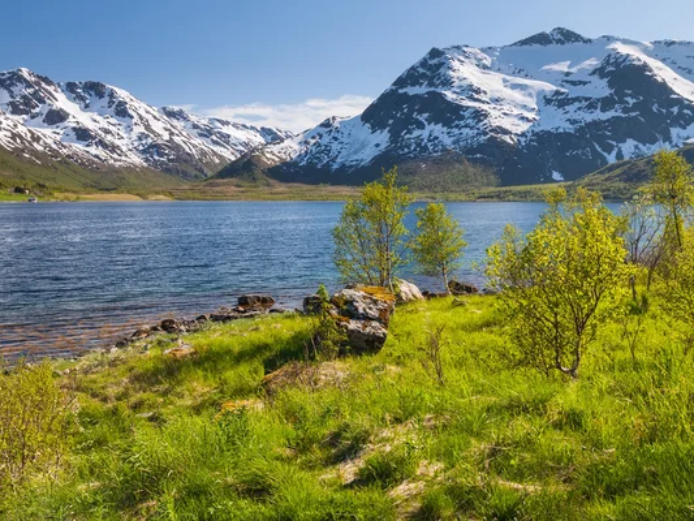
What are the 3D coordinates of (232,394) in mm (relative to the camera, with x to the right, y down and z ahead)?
(-4534, 5274, 17566)

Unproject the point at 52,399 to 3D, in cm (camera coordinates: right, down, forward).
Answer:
(-744, 351, 1107)

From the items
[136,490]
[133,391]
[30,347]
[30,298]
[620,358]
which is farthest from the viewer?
[30,298]

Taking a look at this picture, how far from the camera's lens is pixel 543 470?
624cm

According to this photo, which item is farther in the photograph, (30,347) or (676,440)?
(30,347)

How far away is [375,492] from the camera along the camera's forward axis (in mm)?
6242

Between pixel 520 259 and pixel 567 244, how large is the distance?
1056 millimetres

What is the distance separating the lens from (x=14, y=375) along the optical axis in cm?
1143

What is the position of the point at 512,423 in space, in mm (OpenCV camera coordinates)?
(2683, 2661, 7421)

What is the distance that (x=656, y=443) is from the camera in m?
6.02

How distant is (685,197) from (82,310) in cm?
5170

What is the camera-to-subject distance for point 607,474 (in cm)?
574

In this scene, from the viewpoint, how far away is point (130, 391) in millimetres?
19400

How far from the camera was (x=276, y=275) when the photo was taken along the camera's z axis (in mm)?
68995

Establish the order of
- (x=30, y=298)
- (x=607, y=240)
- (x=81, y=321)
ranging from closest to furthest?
(x=607, y=240)
(x=81, y=321)
(x=30, y=298)

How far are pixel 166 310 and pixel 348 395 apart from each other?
40364mm

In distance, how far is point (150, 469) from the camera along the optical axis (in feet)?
24.8

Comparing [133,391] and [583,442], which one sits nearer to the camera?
[583,442]

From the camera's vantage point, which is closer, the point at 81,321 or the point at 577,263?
the point at 577,263

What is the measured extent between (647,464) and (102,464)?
950 centimetres

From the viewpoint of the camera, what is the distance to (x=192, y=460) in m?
7.58

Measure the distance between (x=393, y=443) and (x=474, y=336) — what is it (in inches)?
527

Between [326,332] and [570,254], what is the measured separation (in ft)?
35.7
